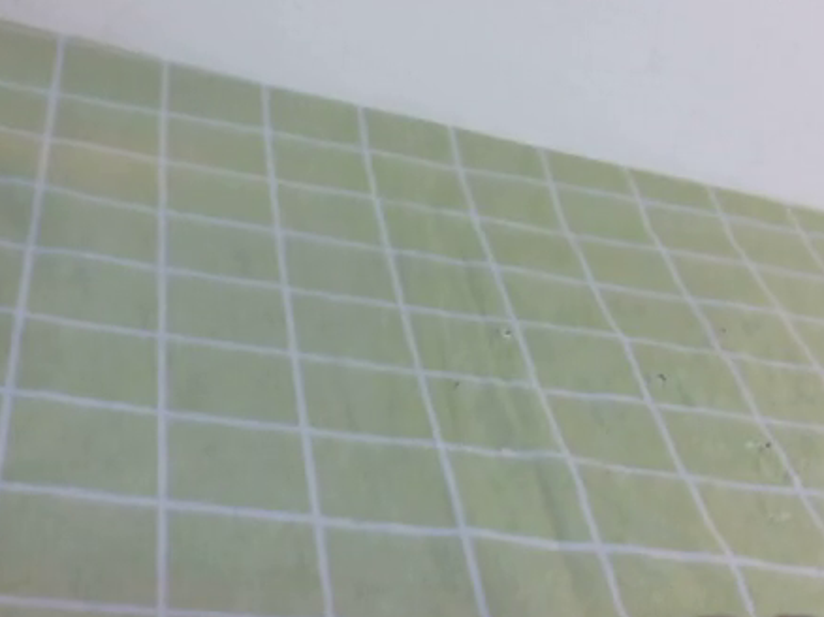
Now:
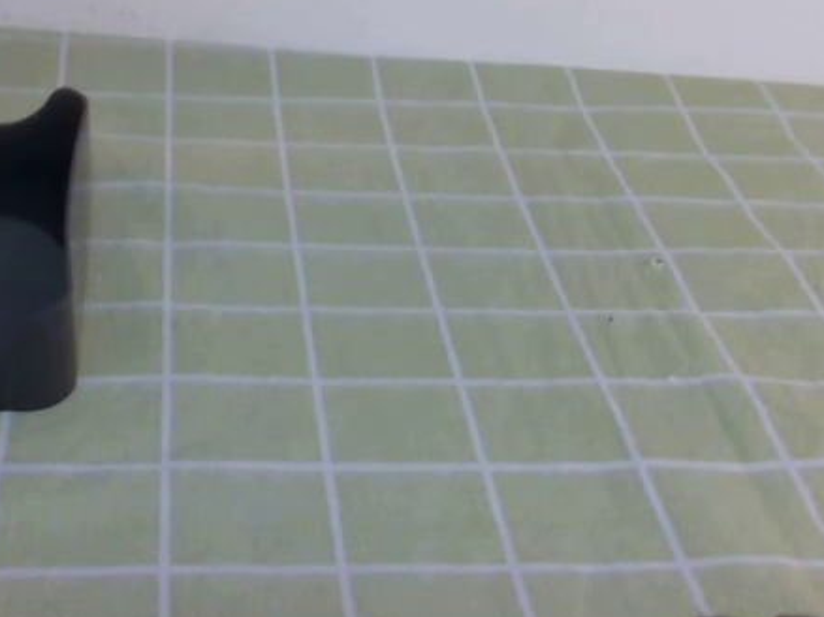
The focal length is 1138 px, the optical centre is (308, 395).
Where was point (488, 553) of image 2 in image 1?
[308, 609]
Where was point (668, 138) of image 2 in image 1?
[535, 210]
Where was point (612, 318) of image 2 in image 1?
[458, 383]
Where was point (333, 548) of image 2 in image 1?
[155, 589]
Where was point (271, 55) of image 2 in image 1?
[165, 66]
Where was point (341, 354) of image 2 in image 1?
[191, 388]
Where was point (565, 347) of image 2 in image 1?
[410, 407]
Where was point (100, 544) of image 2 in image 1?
out of view
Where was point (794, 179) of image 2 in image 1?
[644, 268]
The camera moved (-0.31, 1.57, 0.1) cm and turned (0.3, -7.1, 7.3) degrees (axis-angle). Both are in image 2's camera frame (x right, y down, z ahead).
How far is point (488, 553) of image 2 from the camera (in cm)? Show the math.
Same point in image 1: (308, 609)
Lens distortion: small
With the camera's turn undone = (308, 609) rotated by (-0.3, 7.1, -7.3) degrees = (477, 606)
Shift in y = 606 - 553 = 53 px
Pixels from centre = 606 - 395 = 211 px
Depth = (focal length × move down - pixels from centre × move ahead) / shift = (1138 × 1.57 - 211 × 0.1) / 53 = (1786.66 - 21.1) / 53 = 1765.56 / 53 = 33.3 cm
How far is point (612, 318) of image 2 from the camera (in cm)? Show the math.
Same point in image 1: (458, 383)
Lens distortion: small
With the camera's turn undone = (458, 383) rotated by (-0.3, 7.1, -7.3) degrees = (602, 360)
Shift in y = 360 - 318 = 42 px
Pixels from centre = 360 - 395 = -35 px
Depth = (focal length × move down - pixels from centre × move ahead) / shift = (1138 × 1.57 - (-35) × 0.1) / 42 = (1786.66 - (-3.5)) / 42 = 1790.16 / 42 = 42.6 cm
